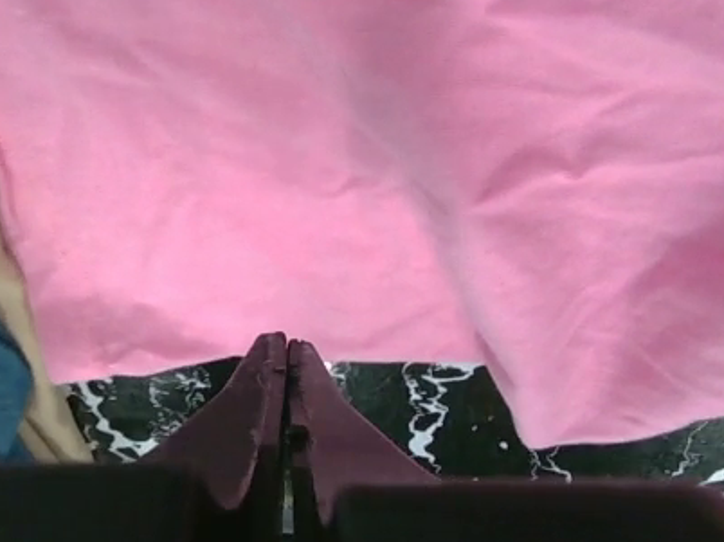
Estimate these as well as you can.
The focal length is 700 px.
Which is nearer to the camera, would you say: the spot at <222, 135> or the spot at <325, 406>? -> spot at <325, 406>
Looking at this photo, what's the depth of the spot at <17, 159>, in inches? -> 7.5
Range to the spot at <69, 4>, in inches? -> 6.1
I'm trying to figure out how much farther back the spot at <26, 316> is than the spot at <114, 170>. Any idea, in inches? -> 1.6
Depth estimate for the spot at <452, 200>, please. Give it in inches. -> 7.1
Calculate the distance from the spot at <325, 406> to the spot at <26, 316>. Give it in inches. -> 6.7
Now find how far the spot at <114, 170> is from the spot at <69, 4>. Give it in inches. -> 1.9
